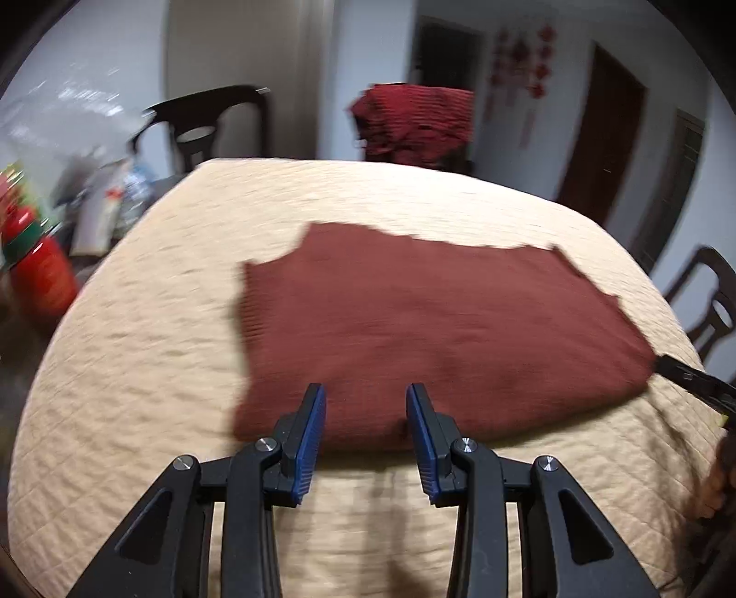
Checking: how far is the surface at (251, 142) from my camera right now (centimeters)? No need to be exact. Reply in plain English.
The z-distance from the camera to the surface at (251, 142) is 59 cm.

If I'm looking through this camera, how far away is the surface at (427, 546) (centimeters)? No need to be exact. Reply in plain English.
The surface at (427, 546) appears at a camera distance of 10 cm.

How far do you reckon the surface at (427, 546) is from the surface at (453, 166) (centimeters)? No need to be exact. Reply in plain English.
Going straight from the surface at (427, 546) to the surface at (453, 166) covers 120 cm.

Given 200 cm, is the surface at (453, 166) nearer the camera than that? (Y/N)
Y.

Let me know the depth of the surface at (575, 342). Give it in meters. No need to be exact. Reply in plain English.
The distance between the lens and the surface at (575, 342) is 0.19 m.

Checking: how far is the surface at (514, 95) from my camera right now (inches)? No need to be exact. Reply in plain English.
The distance between the lens and the surface at (514, 95) is 71 in.

